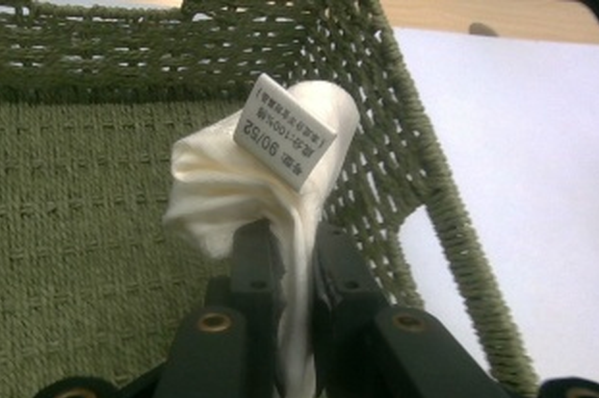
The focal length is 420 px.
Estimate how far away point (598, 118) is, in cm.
45.7
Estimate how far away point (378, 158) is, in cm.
22.0
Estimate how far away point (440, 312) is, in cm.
30.1
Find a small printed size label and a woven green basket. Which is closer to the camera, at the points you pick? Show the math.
Small printed size label: at (284, 137), depth ≈ 9.2 cm
Woven green basket: at (18, 279), depth ≈ 21.7 cm
Comparison: 9.2 < 21.7
Closer: small printed size label
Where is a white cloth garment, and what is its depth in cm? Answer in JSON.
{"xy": [230, 193], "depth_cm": 10.5}
